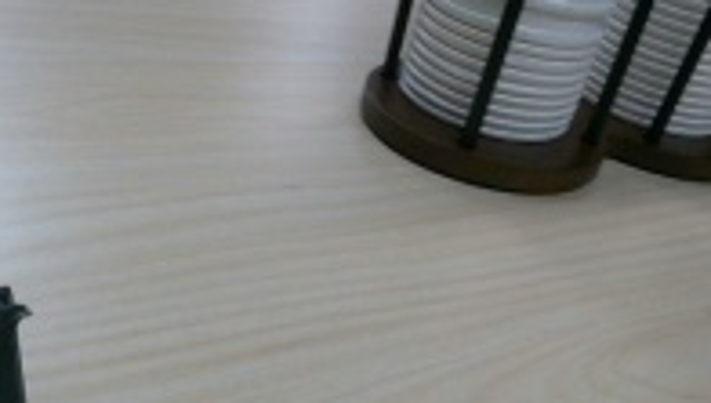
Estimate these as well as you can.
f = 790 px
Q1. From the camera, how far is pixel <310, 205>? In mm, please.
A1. roughly 263 mm

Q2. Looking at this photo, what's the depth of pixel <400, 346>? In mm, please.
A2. roughly 209 mm

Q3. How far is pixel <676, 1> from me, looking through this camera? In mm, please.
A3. roughly 338 mm

